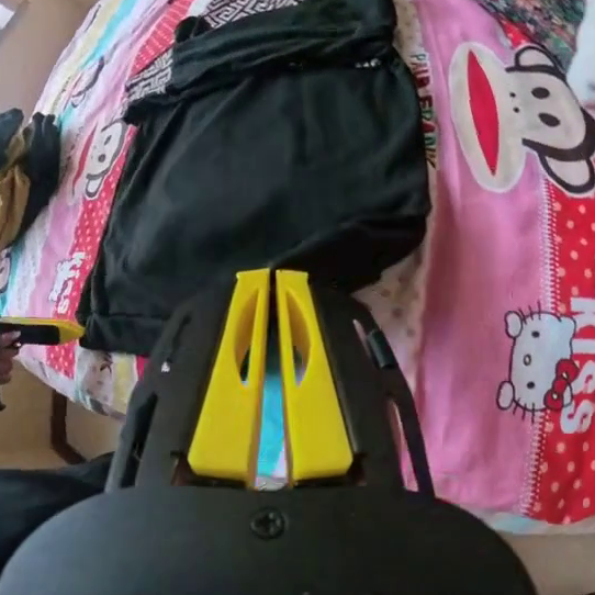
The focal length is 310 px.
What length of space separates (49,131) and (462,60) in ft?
2.60

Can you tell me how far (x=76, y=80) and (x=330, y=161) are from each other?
840mm

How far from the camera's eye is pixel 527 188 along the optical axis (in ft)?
0.74

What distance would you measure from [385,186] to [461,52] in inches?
8.64

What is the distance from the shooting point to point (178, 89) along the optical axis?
0.36 metres

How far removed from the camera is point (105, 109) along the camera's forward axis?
47.3 cm

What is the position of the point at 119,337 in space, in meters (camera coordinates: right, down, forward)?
(-0.209, 0.048, 0.322)

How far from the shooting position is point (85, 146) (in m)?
0.47

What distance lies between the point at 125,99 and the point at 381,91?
18.63 inches

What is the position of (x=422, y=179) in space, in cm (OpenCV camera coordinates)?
(11.4, -10.5, 25.5)

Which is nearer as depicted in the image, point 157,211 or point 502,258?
point 502,258

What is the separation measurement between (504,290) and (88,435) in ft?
5.67

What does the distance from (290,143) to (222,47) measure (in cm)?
22.5

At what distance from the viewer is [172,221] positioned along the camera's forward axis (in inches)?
12.75

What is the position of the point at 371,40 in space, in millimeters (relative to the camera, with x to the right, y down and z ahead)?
(94, -299, 281)

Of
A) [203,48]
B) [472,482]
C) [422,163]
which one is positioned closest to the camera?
[472,482]

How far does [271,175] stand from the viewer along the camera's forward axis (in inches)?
11.62

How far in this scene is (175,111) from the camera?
0.37 meters

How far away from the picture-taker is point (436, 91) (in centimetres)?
27.3

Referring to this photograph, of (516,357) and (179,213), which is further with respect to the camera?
(179,213)

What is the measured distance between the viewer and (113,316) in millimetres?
330

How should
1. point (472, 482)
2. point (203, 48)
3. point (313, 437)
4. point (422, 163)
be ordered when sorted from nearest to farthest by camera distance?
point (313, 437), point (472, 482), point (422, 163), point (203, 48)
